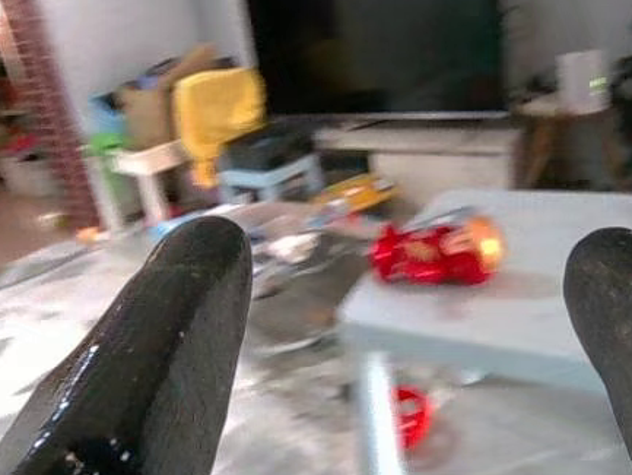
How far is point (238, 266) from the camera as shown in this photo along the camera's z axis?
0.094 m

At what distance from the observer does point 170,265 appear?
8.3 centimetres

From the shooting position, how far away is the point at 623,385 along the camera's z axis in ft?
0.266

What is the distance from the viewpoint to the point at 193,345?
7.2cm

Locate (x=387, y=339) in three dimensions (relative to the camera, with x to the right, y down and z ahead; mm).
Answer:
(99, 140, 817)

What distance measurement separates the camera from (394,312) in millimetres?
825

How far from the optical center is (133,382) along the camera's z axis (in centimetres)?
6.3

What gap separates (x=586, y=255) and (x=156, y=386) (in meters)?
0.070

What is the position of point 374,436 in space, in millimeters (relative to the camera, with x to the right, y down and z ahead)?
(90, 300, 909)

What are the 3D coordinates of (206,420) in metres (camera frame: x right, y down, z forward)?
(-0.014, 0.023, 0.079)

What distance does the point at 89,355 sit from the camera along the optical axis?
6.7 centimetres

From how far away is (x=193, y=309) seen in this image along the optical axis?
74 mm

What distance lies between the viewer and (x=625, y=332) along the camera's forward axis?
3.14 inches
